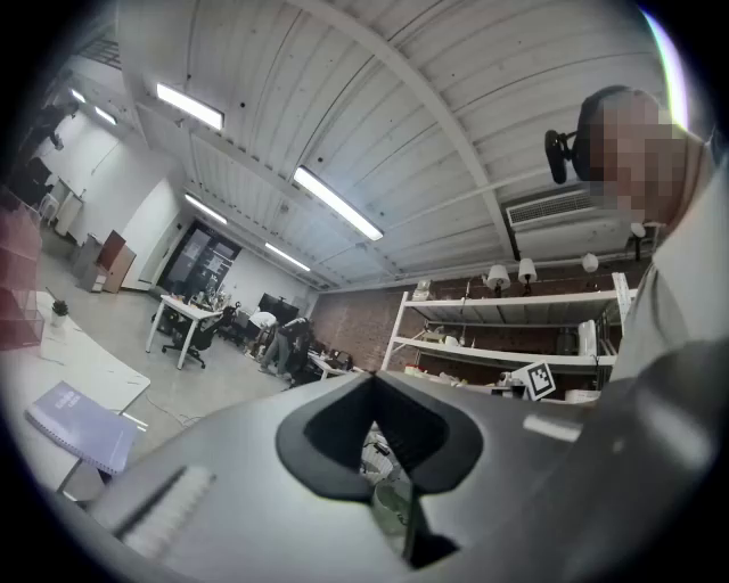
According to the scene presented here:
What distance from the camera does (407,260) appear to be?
300.8cm

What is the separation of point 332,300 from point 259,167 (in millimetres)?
3799

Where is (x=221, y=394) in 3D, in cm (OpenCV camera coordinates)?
(-182.9, 129.0, 157.4)

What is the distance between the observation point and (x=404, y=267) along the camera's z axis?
3.228 meters

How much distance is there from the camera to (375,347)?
2.908 metres

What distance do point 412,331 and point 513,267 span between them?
5.257ft

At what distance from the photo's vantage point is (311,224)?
2937mm

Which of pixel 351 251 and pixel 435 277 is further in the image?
pixel 351 251

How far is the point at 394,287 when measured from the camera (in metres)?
3.341

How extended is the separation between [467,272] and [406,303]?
1051 mm

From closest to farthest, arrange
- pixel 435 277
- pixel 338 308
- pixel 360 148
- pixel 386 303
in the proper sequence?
pixel 360 148
pixel 435 277
pixel 386 303
pixel 338 308

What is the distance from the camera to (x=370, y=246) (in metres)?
2.946

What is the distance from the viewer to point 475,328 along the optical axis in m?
1.813

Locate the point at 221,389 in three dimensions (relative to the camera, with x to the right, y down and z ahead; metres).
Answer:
(-1.914, 1.290, 1.666)

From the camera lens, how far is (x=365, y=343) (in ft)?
10.373

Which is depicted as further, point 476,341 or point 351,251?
point 351,251

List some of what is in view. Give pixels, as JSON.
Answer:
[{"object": "organizer", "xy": [17, 285]}, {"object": "notebook", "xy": [80, 424]}]

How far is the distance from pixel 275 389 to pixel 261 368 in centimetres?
78.9
